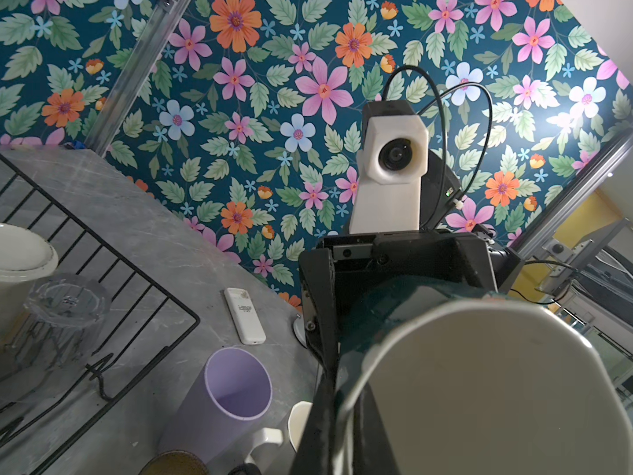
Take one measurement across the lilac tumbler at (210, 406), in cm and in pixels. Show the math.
True size ≈ 7.7 cm
Endpoints: (187, 393), (247, 429)
Apparent size = √((247 - 187)² + (429 - 393)²) = 70 px
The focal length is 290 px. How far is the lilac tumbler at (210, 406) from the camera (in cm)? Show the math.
Distance from the camera = focal length · true size / apparent size = 290 · 7.7 / 70 = 31.9 cm
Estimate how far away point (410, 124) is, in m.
0.167
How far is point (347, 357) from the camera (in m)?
0.094
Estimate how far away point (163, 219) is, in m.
0.691
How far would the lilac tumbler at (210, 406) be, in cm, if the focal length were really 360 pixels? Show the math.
Distance from the camera = focal length · true size / apparent size = 360 · 7.7 / 70 = 39.6 cm
